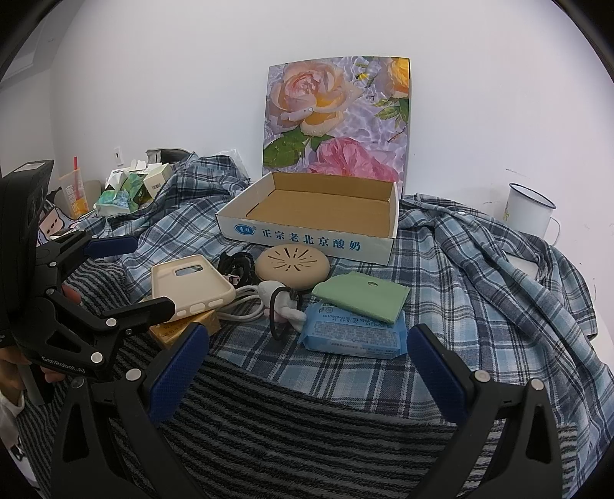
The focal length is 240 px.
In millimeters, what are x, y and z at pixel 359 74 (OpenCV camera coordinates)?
(99, -338, 334)

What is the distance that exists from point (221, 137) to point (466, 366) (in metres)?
0.669

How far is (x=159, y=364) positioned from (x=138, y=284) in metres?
0.252

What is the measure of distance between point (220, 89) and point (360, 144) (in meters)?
0.405

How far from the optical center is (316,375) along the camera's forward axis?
16.3 cm

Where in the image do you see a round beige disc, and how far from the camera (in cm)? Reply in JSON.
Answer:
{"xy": [292, 265], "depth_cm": 24.8}

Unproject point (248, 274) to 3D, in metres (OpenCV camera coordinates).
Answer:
(-0.058, 0.018, 0.231)

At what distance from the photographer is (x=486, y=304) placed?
0.199 m

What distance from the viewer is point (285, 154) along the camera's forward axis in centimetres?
45.4

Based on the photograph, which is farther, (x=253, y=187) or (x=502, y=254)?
(x=253, y=187)

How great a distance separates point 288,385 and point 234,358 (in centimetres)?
5.0

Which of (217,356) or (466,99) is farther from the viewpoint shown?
(466,99)

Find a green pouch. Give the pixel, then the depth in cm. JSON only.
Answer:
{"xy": [361, 298], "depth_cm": 18.1}

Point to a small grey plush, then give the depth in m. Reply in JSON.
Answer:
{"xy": [280, 299], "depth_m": 0.191}

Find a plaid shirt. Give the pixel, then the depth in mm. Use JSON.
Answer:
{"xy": [480, 269], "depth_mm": 228}

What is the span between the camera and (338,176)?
1.327 ft

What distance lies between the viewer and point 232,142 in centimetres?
54.9

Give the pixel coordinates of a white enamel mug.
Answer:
[528,209]

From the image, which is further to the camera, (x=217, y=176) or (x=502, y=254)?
(x=217, y=176)

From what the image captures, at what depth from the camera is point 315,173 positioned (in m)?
0.417

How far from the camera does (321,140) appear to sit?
41.3 cm

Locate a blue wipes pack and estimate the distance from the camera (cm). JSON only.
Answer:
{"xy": [353, 332], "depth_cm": 16.4}

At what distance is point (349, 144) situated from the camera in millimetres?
395
